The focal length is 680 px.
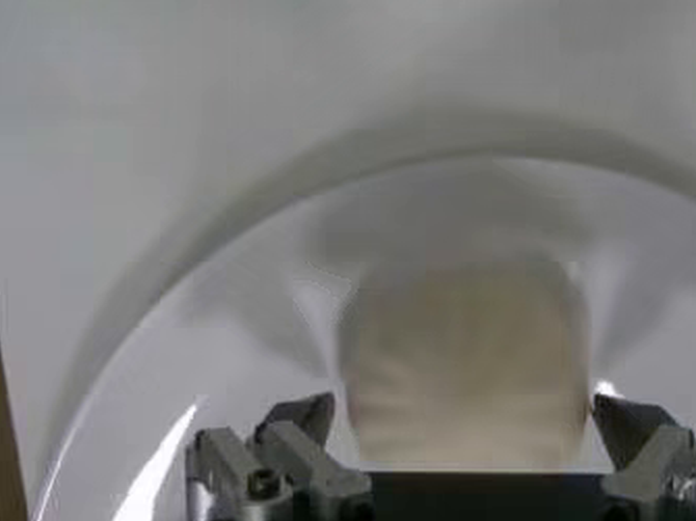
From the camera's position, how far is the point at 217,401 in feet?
0.792

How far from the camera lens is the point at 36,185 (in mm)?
266

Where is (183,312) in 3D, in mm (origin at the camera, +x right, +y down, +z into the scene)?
(-53, 17, 232)

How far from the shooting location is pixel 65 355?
0.875 ft

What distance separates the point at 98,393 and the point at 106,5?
140 mm

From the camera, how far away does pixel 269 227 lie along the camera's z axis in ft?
0.738

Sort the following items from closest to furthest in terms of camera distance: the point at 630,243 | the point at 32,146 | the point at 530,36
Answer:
the point at 630,243 < the point at 530,36 < the point at 32,146

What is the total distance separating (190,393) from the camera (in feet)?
0.784

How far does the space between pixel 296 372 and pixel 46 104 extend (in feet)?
0.446

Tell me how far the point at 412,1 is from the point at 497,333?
12.4 centimetres

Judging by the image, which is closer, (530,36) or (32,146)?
(530,36)

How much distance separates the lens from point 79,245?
0.265 metres

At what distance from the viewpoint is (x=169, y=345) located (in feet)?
0.768

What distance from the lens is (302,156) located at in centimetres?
25.3

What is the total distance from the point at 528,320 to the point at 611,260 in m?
0.035

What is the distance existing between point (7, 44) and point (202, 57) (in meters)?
0.073

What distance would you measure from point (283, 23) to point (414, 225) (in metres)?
0.091

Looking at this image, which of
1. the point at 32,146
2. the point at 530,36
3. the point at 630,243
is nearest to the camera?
the point at 630,243

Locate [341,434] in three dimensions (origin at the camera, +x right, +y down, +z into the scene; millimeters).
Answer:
(-2, 65, 257)

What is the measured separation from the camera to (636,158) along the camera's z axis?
0.236 m

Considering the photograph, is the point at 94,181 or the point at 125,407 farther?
the point at 94,181

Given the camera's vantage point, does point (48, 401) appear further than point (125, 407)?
Yes

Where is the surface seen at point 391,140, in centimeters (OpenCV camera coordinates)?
(1.6, -4.4, 24.8)
